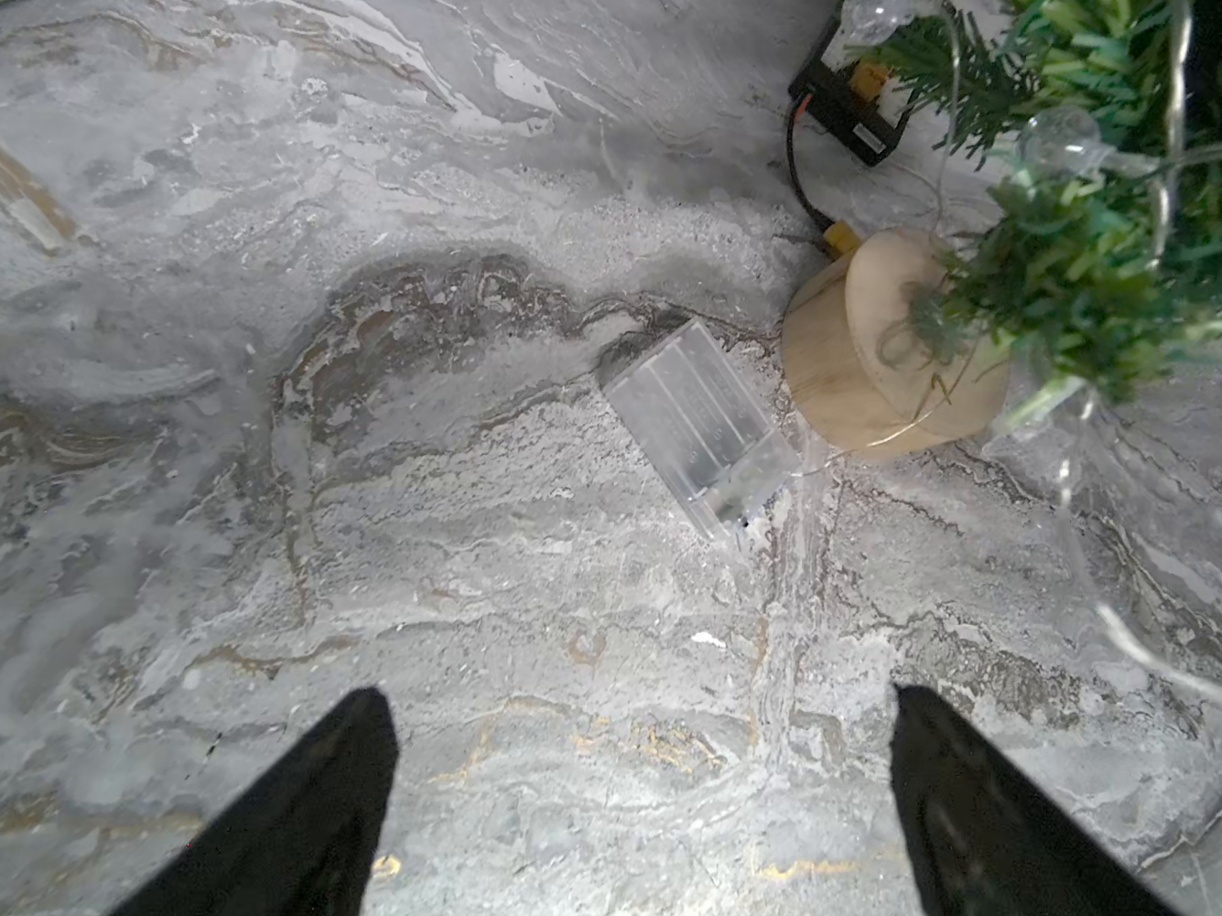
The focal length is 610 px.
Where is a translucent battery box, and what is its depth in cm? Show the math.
Position in the image: (705, 433)
Endpoints: (648, 352), (759, 509)
Apparent span = √((759 − 648)² + (509 − 352)²) = 192 px
True span ≈ 7.6 cm
Distance = focal length × true span / apparent span = 610 × 7.6 / 192 = 24.1 cm
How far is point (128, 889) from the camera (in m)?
0.169
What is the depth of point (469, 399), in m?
0.240
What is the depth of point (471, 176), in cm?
26.8
